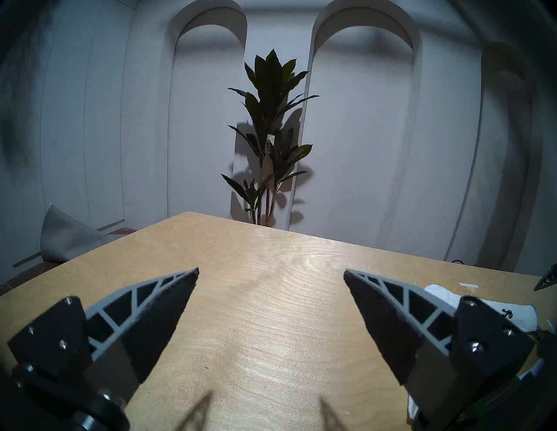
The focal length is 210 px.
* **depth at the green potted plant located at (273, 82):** 121.1 cm
